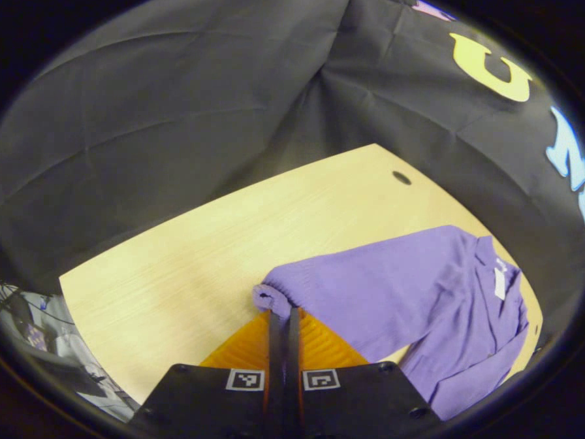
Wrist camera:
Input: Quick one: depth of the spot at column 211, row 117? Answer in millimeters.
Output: ~604mm
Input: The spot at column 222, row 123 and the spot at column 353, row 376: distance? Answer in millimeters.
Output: ~803mm
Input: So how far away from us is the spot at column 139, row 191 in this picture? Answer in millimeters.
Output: ~579mm
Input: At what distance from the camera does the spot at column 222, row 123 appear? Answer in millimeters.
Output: ~652mm
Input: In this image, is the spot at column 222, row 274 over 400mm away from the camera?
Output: no
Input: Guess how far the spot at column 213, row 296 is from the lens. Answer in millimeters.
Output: ~196mm
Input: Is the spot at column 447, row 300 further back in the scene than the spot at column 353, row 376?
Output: yes
